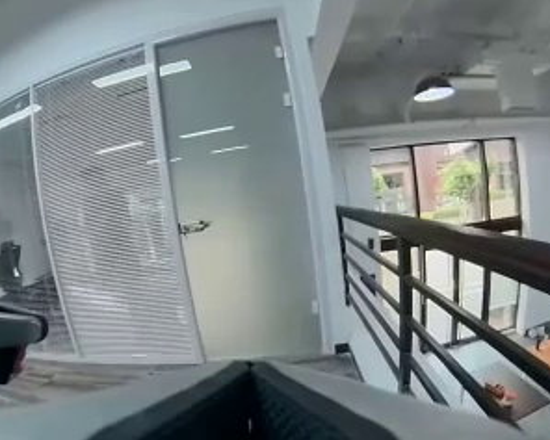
### For this image, determine the depth of pixel (129,164).
It's about 5.5 feet away.

### Is it pixel (476,390) or the small metal handle that's farther from the camera? Write "unknown" for anything that's not in the picture.
The small metal handle lies farther out.

### From this vantage point, how far off is pixel (324,351)?
Maybe 5.5 feet.

